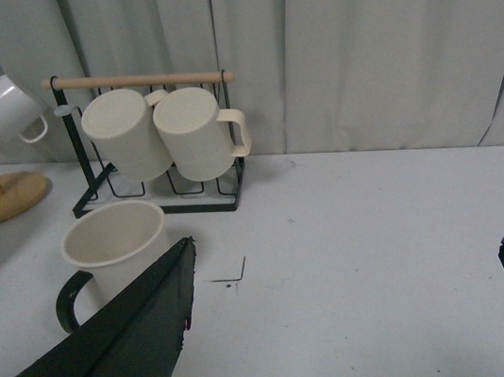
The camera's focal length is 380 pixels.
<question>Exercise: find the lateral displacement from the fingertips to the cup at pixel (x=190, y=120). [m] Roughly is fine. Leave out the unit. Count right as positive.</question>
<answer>-0.14</answer>
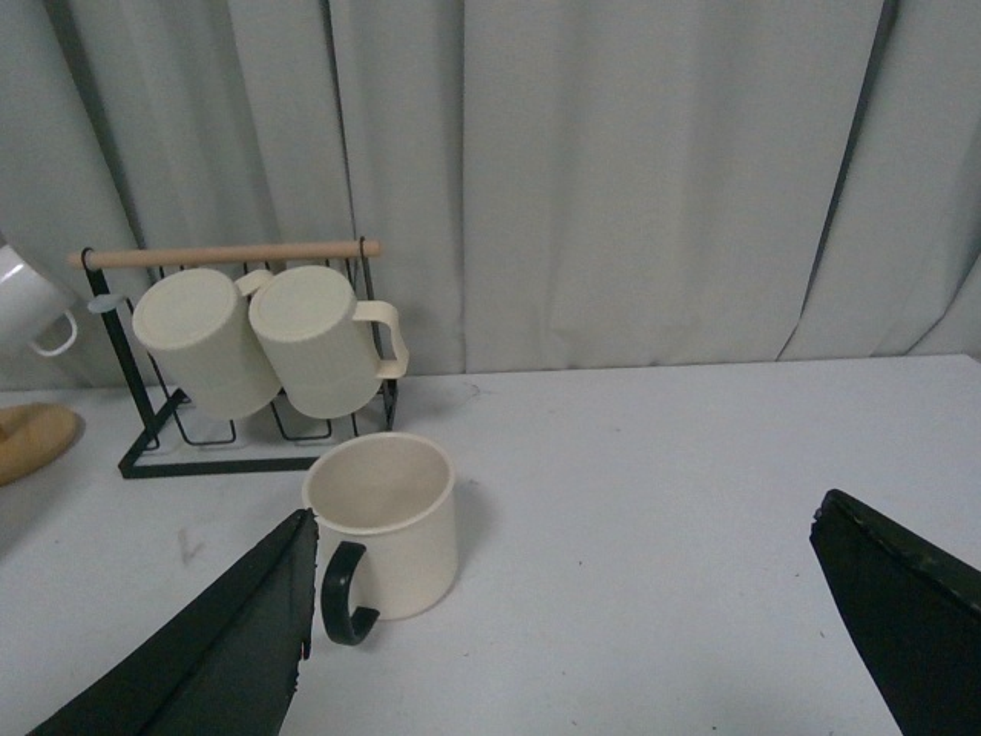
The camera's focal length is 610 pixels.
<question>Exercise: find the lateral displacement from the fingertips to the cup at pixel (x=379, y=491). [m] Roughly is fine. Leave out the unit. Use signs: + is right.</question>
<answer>-0.09</answer>
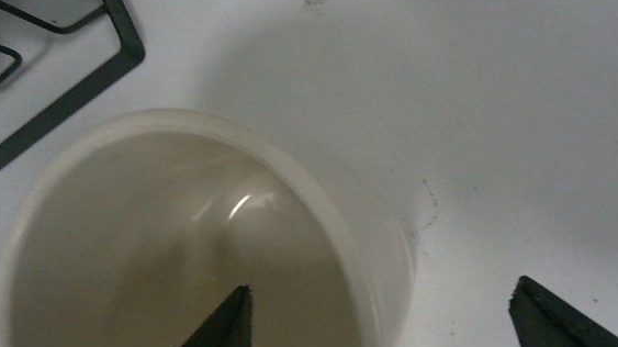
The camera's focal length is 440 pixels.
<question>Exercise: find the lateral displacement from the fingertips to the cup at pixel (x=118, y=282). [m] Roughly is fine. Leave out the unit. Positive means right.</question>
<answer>-0.07</answer>
